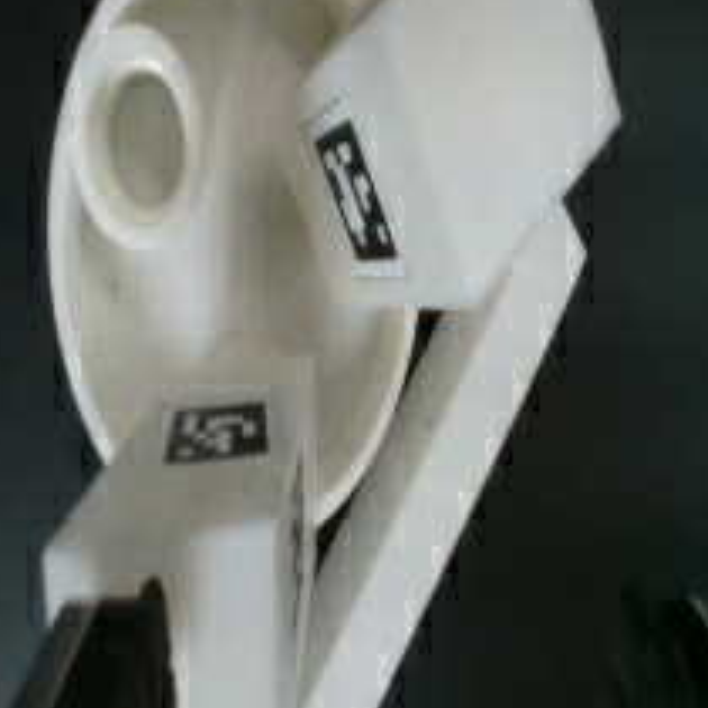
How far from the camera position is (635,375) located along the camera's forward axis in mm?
221

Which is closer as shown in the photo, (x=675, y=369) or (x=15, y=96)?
(x=15, y=96)

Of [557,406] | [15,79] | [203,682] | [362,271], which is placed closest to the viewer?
[203,682]

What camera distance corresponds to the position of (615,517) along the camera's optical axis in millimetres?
228

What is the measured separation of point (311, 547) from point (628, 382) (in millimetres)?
145

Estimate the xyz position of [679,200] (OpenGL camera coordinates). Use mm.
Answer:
(132, 35, -216)

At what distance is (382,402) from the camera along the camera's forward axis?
0.541 feet

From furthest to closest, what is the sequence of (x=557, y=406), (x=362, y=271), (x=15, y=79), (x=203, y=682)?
(x=557, y=406) → (x=15, y=79) → (x=362, y=271) → (x=203, y=682)

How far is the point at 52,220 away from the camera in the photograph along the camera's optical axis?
13.6 cm

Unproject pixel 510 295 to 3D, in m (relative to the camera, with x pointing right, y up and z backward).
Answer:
(0.050, 0.011, -0.171)

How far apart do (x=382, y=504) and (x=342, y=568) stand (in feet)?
0.065

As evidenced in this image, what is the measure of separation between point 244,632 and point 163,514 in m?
0.018

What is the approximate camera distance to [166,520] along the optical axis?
88mm

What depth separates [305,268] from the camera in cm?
17.4

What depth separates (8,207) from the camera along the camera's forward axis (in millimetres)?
158

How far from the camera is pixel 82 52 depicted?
132 mm

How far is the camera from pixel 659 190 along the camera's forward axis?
0.213 metres

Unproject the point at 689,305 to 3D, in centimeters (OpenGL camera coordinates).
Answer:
(14.1, 1.2, -22.4)

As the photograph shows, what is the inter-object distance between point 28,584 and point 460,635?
15.6cm

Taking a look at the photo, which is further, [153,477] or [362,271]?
[362,271]

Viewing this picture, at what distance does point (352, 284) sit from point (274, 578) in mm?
63

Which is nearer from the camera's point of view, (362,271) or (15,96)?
(362,271)

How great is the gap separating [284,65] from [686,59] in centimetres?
16.0
